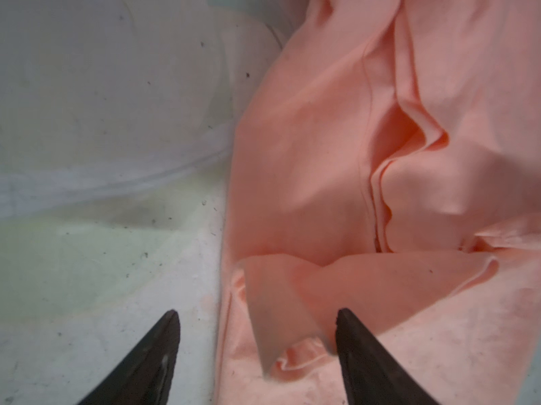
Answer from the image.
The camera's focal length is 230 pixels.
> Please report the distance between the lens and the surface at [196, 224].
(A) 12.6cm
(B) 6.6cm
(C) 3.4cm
A
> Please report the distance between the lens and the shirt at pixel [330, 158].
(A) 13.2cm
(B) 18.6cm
A
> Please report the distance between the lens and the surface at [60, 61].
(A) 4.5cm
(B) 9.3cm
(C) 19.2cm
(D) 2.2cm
B
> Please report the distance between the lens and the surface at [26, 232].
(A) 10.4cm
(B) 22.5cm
A
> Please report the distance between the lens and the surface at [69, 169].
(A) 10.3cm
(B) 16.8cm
A
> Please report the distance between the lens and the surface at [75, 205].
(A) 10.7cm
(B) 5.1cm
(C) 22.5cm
A
